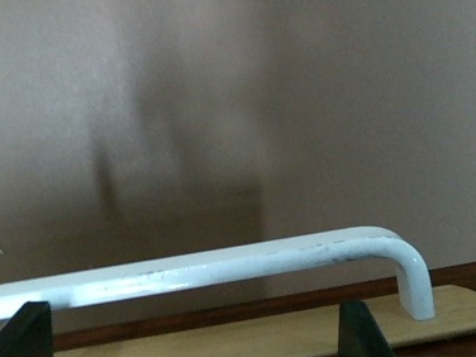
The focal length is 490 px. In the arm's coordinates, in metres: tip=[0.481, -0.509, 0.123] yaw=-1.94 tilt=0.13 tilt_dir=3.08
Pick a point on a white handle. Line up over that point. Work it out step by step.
White handle: pixel (194, 270)
Where the gripper would land: (201, 188)
Gap right in the image: about -0.001 m
Gap up in the image: about 0.018 m (measured in the arm's xy plane; from this camera angle, the point appears below the landing spot)
Image right, in the arm's axes = (cos(yaw), sin(yaw)) = (cos(-1.94), sin(-1.94)) = (-0.361, -0.933)
Image up, in the arm's axes = (-sin(yaw), cos(yaw)) = (0.933, -0.361)
Move = gap right * image right + gap up * image up = -0.001 * (-0.361, -0.933) + 0.018 * (0.933, -0.361) = (0.017, -0.006) m
Goal = tip + move = (0.481, -0.509) + (0.017, -0.006) = (0.498, -0.515) m
Length of the move = sqrt(0.017^2 + (-0.006)^2) = 0.018 m
Lined up to begin with (within 0.02 m)? 0.018 < 0.02, so yes
